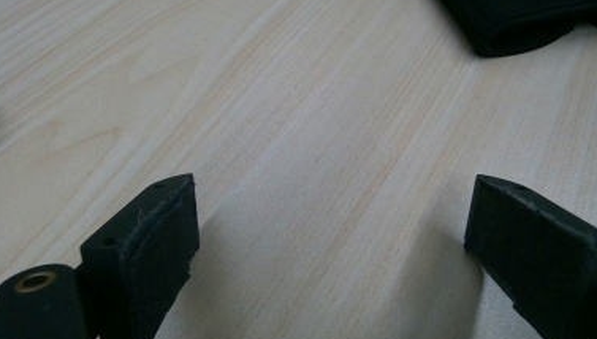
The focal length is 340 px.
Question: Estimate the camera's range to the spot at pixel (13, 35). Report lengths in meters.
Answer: approximately 0.146 m

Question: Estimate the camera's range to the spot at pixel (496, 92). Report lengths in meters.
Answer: approximately 0.131 m

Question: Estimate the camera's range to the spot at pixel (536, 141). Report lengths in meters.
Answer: approximately 0.121 m

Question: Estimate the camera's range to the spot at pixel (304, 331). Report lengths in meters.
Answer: approximately 0.092 m

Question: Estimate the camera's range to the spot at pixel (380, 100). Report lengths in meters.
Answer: approximately 0.129 m

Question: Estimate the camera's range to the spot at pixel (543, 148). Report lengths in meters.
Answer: approximately 0.119 m

